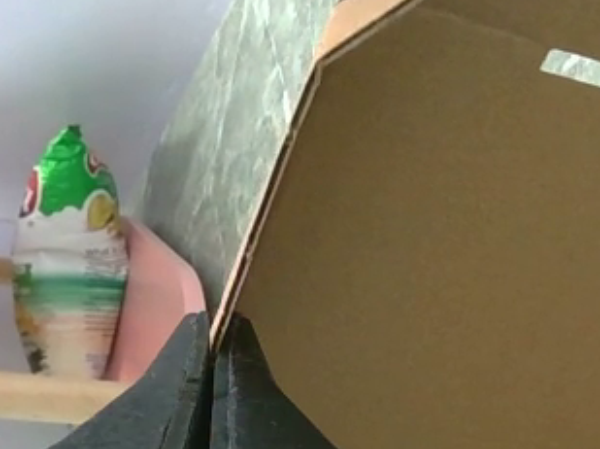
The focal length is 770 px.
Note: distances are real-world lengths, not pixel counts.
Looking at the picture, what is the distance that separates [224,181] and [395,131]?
443mm

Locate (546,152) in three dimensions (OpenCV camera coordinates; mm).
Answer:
(50, -15, 161)

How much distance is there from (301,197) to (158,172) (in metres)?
0.657

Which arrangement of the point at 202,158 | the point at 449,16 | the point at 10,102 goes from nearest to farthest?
the point at 449,16 < the point at 202,158 < the point at 10,102

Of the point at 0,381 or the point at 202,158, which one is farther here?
the point at 202,158

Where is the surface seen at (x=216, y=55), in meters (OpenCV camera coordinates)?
(-0.074, -0.148, 0.670)

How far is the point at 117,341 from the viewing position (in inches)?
27.81

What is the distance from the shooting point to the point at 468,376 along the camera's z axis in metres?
0.187

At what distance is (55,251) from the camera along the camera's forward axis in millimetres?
670

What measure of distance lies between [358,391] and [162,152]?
2.093ft

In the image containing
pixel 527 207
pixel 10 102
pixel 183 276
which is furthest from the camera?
pixel 10 102

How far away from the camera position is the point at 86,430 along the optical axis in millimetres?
89

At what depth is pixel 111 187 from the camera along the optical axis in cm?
69.9

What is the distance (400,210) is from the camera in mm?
163

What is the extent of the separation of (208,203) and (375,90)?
0.478 meters

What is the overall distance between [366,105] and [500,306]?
0.198 feet

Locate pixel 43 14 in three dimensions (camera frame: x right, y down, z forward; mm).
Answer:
(-228, -187, 669)

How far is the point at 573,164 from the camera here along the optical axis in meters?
0.163

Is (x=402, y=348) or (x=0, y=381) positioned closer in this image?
(x=402, y=348)

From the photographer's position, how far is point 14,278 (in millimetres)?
680

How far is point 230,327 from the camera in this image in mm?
135

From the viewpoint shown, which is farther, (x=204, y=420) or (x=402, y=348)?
(x=402, y=348)
